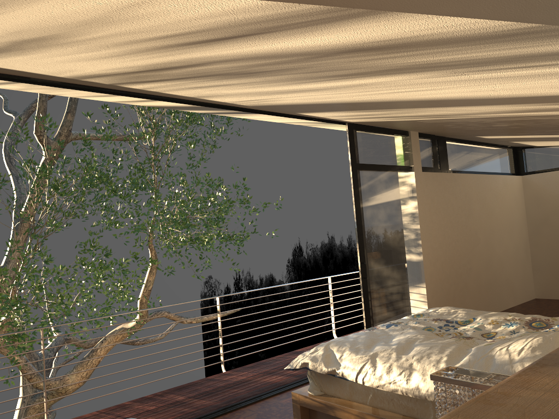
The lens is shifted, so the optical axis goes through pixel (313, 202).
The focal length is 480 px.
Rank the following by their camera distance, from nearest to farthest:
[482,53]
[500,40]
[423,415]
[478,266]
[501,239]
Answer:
[500,40]
[482,53]
[423,415]
[478,266]
[501,239]

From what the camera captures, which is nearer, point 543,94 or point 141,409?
point 543,94

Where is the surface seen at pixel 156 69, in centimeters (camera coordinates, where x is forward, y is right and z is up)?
(274, -89, 75)

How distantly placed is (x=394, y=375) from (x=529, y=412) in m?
1.93

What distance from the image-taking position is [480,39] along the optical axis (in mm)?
2003

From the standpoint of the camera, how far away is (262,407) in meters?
3.85

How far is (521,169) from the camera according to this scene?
26.0 feet

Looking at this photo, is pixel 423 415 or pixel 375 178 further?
pixel 375 178

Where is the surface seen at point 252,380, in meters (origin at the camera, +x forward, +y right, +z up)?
(4.56, -0.58, -1.69)

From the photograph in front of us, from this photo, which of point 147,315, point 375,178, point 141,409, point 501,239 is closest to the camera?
point 141,409

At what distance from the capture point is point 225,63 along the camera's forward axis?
2.55 meters

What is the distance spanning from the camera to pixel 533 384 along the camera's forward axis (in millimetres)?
1102

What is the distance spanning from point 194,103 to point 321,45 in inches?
80.9

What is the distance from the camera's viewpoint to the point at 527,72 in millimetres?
2573

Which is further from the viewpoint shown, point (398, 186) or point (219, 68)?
point (398, 186)

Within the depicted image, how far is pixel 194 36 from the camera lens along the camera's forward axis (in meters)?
2.06

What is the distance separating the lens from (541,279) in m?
7.64

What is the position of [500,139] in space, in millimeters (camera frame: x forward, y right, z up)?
(6730, 2617, 870)

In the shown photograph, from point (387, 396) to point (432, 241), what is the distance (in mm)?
3297

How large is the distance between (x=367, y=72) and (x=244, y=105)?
1.60 m

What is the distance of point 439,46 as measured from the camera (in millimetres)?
2125

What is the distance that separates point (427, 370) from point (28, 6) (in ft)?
8.24

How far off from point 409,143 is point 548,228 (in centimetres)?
324
